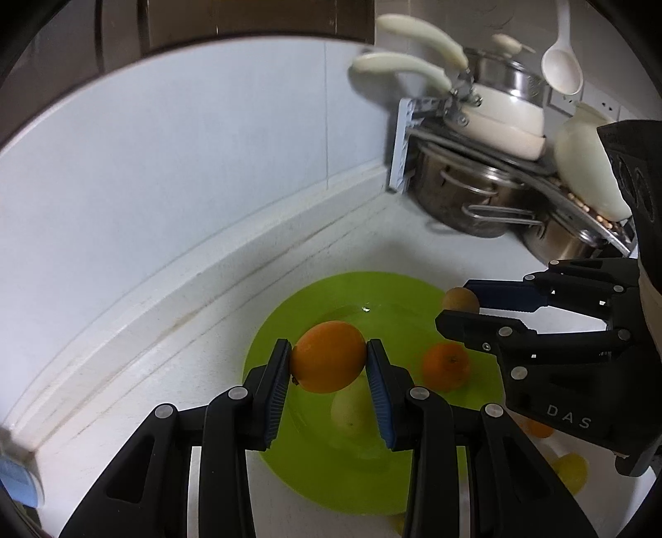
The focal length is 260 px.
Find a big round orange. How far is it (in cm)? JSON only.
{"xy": [327, 357], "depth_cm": 10.7}
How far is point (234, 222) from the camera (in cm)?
25.3
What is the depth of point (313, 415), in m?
0.180
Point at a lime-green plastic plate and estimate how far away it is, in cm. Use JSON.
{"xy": [341, 473], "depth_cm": 14.3}
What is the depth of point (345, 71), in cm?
22.9
